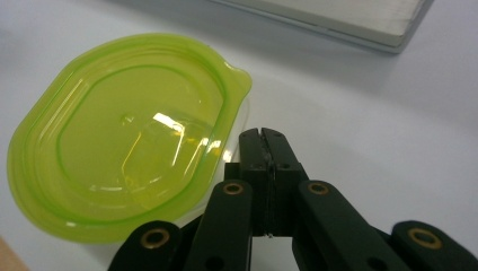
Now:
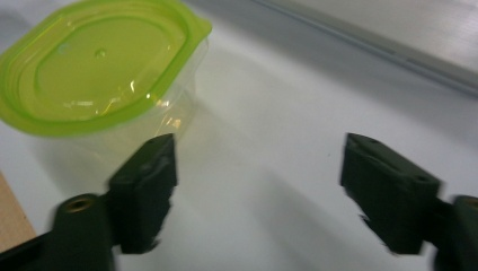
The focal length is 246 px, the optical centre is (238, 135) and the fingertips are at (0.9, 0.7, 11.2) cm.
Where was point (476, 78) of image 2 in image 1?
[389, 38]
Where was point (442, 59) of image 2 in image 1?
[360, 25]
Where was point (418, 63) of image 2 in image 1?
[339, 31]
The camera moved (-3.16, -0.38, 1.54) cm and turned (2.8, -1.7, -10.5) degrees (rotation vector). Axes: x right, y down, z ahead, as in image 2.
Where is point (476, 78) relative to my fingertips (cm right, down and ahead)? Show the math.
Match in image 1: (389, 38)
Lens distortion: small
Corrected for the turn = (389, 38) rotated by (-2.8, 1.7, 10.5) degrees = (411, 80)
Shift in x = 411 - 476 = -65 px
Pixels from centre = 411 - 238 = 173 px
Depth = (focal length × move right - pixels from centre × move ahead) / shift = (246 × (-3.16) - 173 × 1.54) / (-65) = (-777.36 - 266.42) / (-65) = -1043.78 / (-65) = 16.1 cm
Right of the camera = (x - centre x) × depth / focal length = (476 - 238) × 16.1 / 246 = 15.6 cm
Down from the camera = (y - centre y) × depth / focal length = (78 - 135) × 16.1 / 246 = -3.7 cm
From the fingertips = (right, down, depth) - fingertips = (15.6, -3.7, 16.1) - (0.9, 0.7, 11.2) = (14.7, -4.4, 4.9) cm
Would closing now pinch that exact spot? no
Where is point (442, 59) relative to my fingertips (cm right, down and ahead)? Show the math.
Match in image 1: (360, 25)
Lens distortion: small
Corrected for the turn = (360, 25) rotated by (-2.8, 1.7, 10.5) degrees = (384, 62)
Shift in x = 384 - 442 = -58 px
Pixels from centre = 384 - 238 = 146 px
Depth = (focal length × move right - pixels from centre × move ahead) / shift = (246 × (-3.16) - 146 × 1.54) / (-58) = (-777.36 - 224.84) / (-58) = -1002.2 / (-58) = 17.3 cm
Right of the camera ≈ 14.5 cm
Down from the camera ≈ -5.4 cm
From the fingertips = (right, down, depth) - fingertips = (14.5, -5.4, 17.3) - (0.9, 0.7, 11.2) = (13.6, -6.1, 6.1) cm
Would closing now pinch that exact spot? no
